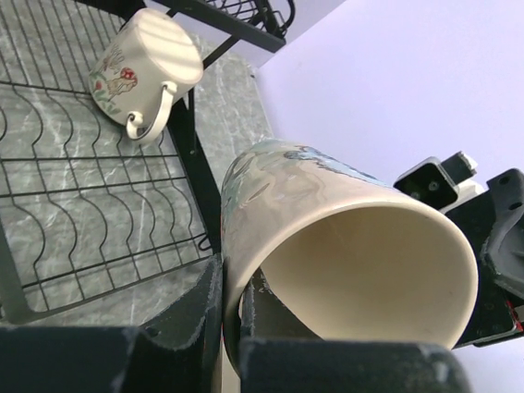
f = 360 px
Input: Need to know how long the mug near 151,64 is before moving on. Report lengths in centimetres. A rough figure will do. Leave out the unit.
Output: 15
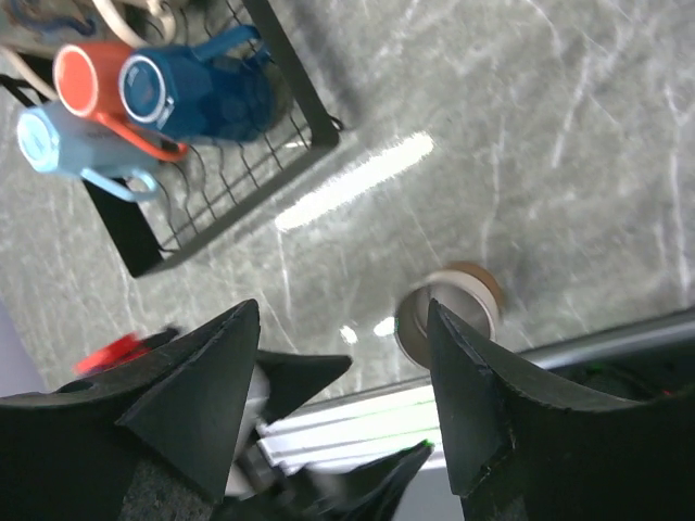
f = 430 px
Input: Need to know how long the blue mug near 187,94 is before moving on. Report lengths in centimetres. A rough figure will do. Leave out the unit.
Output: 13
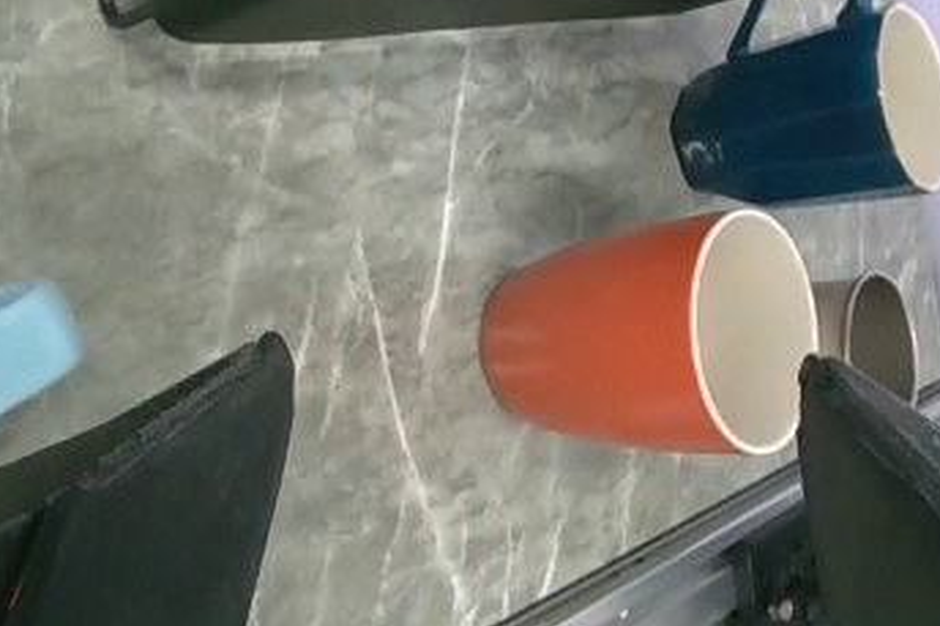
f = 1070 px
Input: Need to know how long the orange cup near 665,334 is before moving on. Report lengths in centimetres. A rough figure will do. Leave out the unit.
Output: 12
